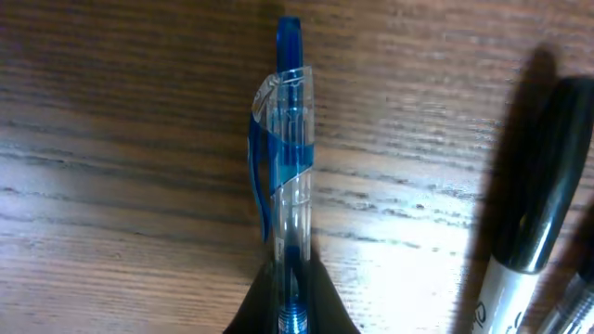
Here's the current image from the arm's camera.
Input: What distance is the spot at x=307, y=155 from the camera at? Measure in cm.
Output: ~7.9cm
Input: In this picture, how far from the camera is the blue pen located at x=282, y=167? Measure in cm.
Output: ~7.9cm
Input: depth from camera for the spot at x=284, y=23
Measure in cm.
Output: ~7.0cm
Input: What's the distance from my viewpoint to the spot at x=456, y=240? Measure in cm.
Output: ~9.4cm
